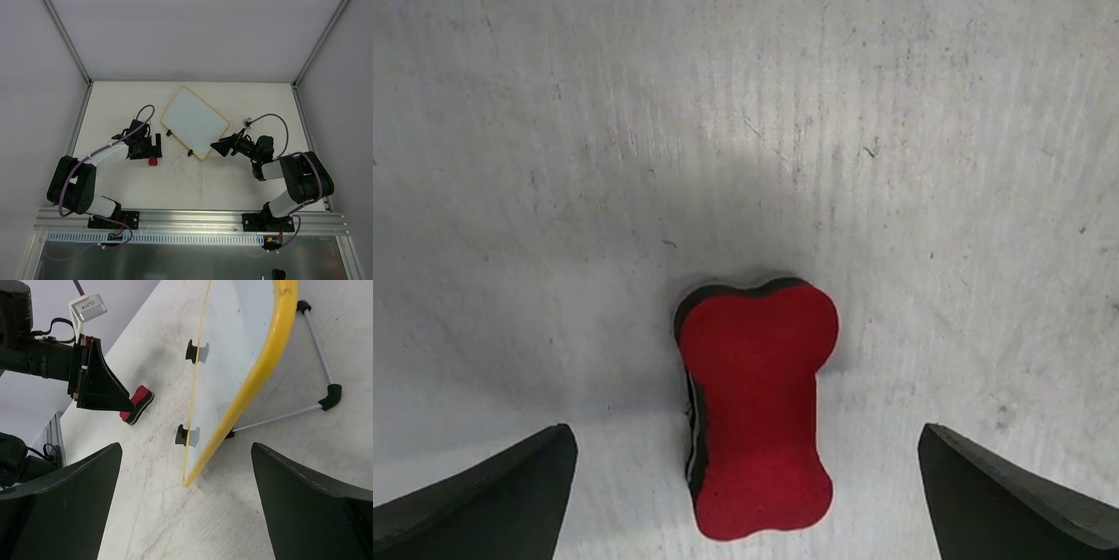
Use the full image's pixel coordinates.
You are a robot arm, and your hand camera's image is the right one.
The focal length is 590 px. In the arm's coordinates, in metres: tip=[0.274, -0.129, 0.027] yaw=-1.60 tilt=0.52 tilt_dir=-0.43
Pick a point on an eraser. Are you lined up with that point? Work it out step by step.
Eraser: pixel (755, 408)
Where the gripper would land: (744, 433)
Gap right in the picture ≈ 0.003 m
Gap up in the picture ≈ 0.007 m
Picture right, in the arm's axes = (cos(yaw), sin(yaw)) = (cos(-1.60), sin(-1.60)) = (-0.029, -1.000)
Picture up, in the arm's axes = (-sin(yaw), cos(yaw)) = (1.000, -0.029)
Move = gap right · picture right + gap up · picture up = 0.003 · (-0.029, -1.000) + 0.007 · (1.000, -0.029) = (0.007, -0.003) m
Goal = tip + move = (0.274, -0.129) + (0.007, -0.003) = (0.281, -0.132) m
Length of the move = √(0.007² + (-0.003)²) = 0.008 m
Lined up (within 0.02 m)? 0.008 < 0.02, so yes
